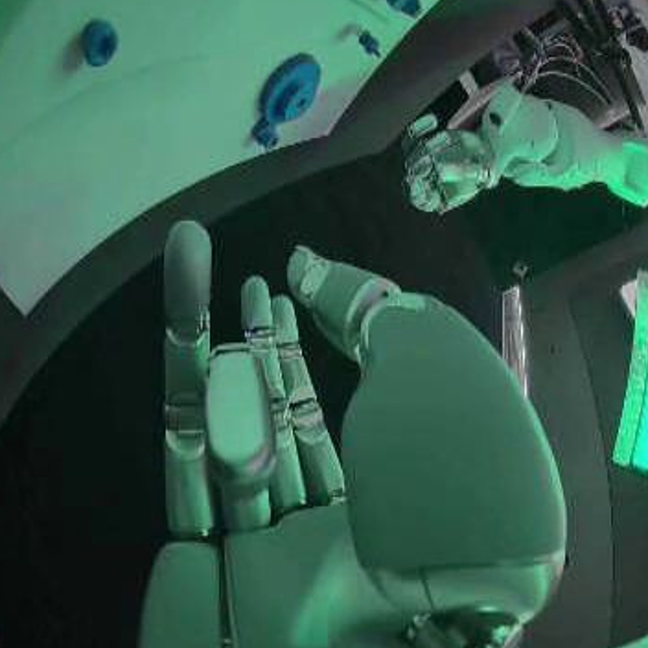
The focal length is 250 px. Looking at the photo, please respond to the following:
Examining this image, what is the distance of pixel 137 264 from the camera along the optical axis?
0.734 feet

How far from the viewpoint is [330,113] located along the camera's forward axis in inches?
11.29

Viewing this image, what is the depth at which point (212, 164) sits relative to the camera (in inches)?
8.09

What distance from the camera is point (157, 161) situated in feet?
0.48

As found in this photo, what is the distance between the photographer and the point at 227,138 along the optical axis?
0.19 m

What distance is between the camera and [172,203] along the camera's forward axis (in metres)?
0.21

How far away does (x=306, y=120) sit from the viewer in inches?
10.41

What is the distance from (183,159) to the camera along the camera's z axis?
0.17 meters
